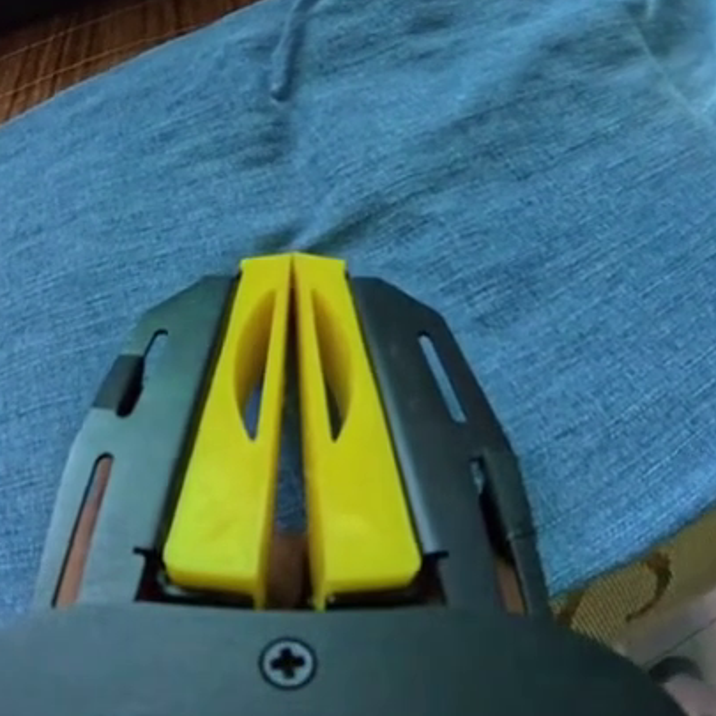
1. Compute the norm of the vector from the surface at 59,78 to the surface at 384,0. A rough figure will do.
around 0.26 m
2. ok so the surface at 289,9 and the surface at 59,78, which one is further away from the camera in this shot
the surface at 59,78
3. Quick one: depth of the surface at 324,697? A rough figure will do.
around 0.05 m
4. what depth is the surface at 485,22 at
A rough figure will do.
around 0.26 m
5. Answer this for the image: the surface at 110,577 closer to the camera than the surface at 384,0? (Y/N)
Y
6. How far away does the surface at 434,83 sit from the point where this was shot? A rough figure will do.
around 0.24 m
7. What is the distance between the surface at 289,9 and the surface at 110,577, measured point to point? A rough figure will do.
around 0.32 m
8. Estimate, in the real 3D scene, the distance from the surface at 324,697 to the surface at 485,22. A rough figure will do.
around 0.34 m
